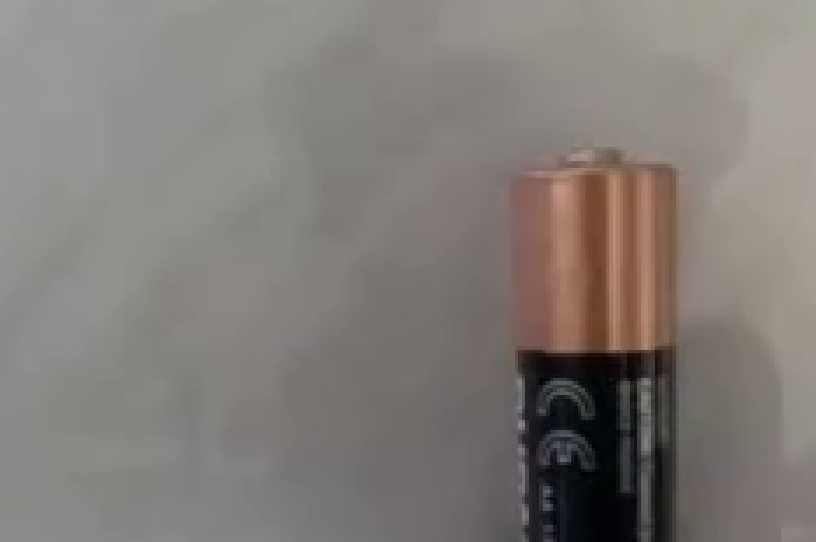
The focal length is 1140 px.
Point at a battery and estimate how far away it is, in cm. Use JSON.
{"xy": [593, 204], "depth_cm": 8.8}
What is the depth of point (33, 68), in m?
0.088
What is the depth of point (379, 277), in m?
0.092
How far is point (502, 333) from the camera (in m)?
0.094
